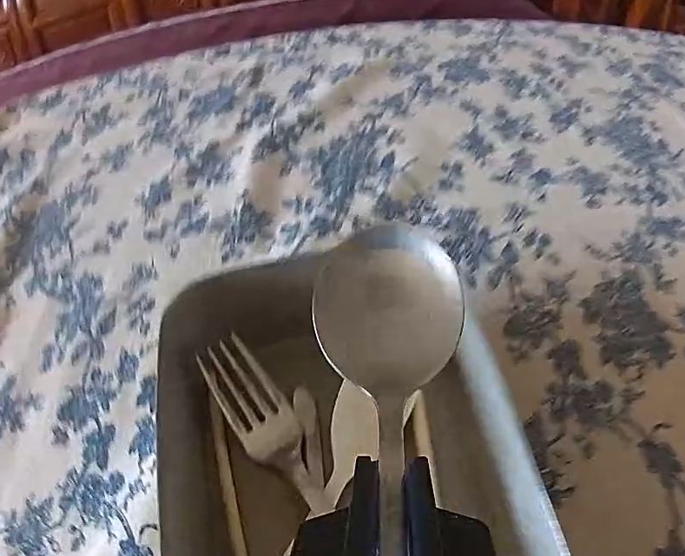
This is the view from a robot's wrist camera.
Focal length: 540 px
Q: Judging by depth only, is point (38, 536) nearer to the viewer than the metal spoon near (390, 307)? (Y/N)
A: N
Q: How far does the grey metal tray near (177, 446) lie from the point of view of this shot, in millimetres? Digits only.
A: 184
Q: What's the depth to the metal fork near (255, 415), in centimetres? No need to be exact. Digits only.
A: 22
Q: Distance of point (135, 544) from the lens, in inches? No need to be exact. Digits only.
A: 8
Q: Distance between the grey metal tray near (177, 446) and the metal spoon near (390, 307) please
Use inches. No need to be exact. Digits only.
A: 4
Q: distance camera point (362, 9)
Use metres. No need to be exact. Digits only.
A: 0.94
